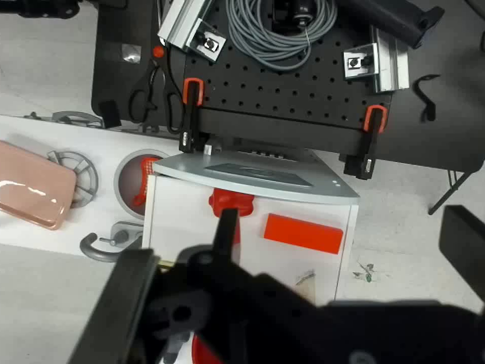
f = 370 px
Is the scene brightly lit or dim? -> Brightly lit, with some glare
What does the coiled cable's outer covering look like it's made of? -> It looks like it's covered in grey plastic or rubber.
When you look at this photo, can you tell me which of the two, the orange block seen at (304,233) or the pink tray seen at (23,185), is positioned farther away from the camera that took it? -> The pink tray.
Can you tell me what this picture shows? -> It's a view from above of a work area with a black perforated board holding a coiled grey cable and clamps, a white drawer or cabinet with red items, a sink and a pinkish tray, with dark gripper parts in the foreground.
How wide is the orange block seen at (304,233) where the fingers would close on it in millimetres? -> About 31 millimetres across.
